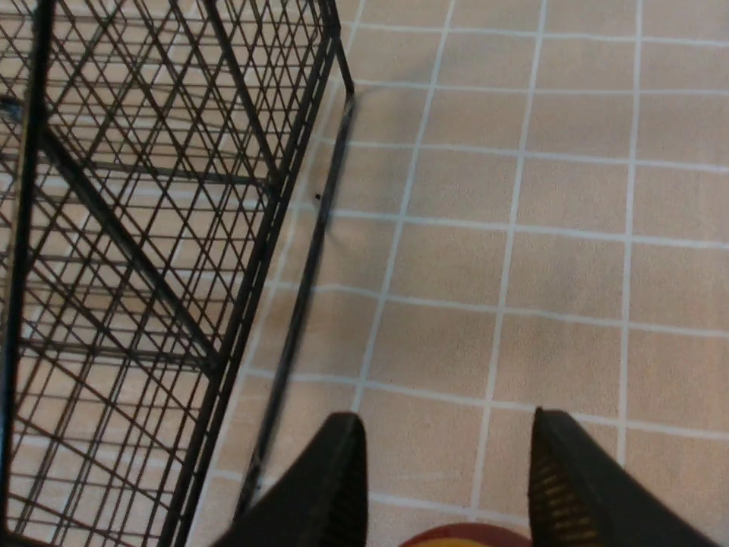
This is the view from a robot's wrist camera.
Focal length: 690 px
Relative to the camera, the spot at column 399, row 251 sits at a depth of 0.306 m.
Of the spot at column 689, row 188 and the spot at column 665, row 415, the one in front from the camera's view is the spot at column 665, row 415.
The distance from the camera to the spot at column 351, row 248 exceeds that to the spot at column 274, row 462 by 0.046 m.
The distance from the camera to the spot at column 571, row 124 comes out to 0.329 m.
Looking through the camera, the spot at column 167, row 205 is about 0.340 m away.
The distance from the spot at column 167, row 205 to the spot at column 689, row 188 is 0.243 m.
